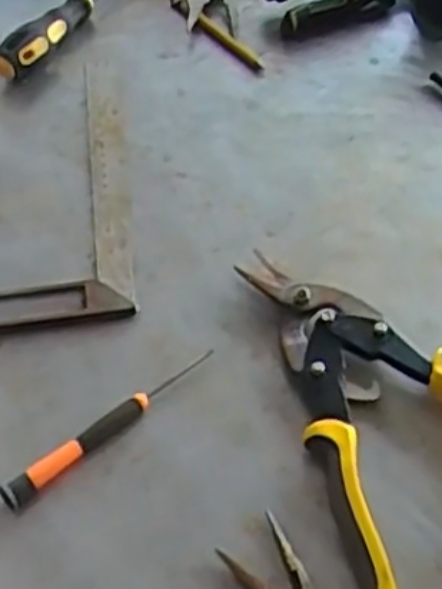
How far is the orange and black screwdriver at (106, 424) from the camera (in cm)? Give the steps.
Opposite edges: (2, 500), (211, 355)
Physical span across the line of sight: about 14.9 cm
Span in the image = sqrt((211 - 2)^2 + (500 - 355)^2) = 254 px
Focal length: about 880 px
Depth = focal length * physical span / span in the image = 880 * 14.9 / 254 = 51.6 cm
